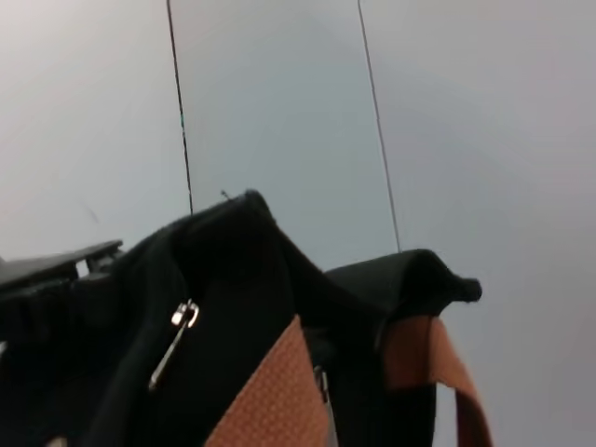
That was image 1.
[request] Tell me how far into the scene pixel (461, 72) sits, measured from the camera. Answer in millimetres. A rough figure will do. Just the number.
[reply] 597
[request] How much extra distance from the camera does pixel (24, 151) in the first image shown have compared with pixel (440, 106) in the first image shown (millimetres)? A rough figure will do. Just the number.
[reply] 207
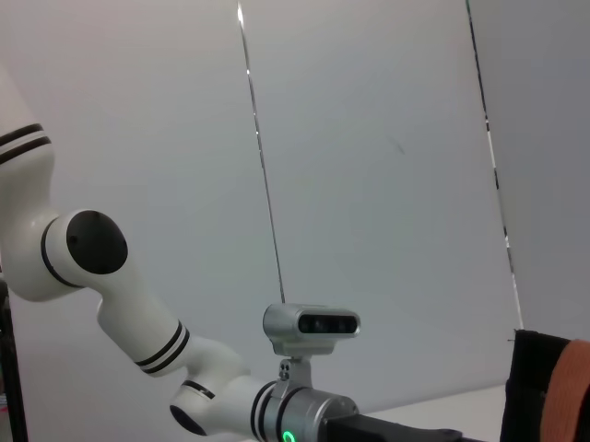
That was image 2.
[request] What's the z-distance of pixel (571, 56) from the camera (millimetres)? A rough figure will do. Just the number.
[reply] 812
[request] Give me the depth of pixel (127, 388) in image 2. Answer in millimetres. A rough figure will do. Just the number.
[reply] 905
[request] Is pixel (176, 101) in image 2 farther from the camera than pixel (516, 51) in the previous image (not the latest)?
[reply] yes
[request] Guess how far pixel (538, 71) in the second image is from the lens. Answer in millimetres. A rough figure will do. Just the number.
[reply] 877
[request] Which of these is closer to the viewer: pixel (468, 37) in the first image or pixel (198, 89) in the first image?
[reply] pixel (468, 37) in the first image
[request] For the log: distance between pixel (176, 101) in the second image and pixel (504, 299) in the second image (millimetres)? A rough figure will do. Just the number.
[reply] 679
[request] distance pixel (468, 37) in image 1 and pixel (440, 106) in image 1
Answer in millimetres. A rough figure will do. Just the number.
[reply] 75
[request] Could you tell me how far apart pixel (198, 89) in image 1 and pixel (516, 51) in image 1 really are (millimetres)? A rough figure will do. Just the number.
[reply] 539
